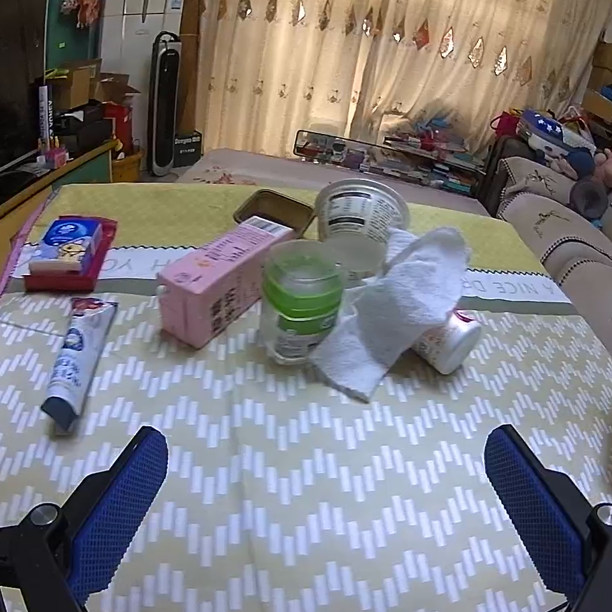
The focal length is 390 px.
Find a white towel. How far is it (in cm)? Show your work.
Pixel: (418, 288)
Endpoints: (364, 285), (426, 330)
Apparent span = sqrt((426 - 364)^2 + (330 - 285)^2) = 77 px
Physical span: about 5.4 cm
Depth = focal length * physical span / apparent span = 390 * 5.4 / 77 = 27.4 cm
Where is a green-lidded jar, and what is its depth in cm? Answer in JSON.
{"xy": [301, 286], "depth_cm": 23.7}
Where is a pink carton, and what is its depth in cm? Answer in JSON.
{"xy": [209, 286], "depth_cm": 24.8}
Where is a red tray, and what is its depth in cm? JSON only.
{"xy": [71, 283], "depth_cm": 28.1}
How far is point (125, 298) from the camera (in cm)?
29.3
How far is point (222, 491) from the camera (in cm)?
19.3
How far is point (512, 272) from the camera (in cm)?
43.9
